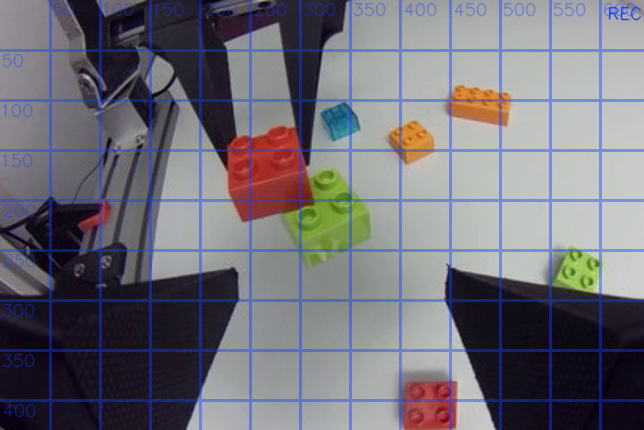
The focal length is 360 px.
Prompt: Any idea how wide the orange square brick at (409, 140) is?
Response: around 3.8 centimetres

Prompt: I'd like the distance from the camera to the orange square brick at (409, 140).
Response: around 32.4 centimetres

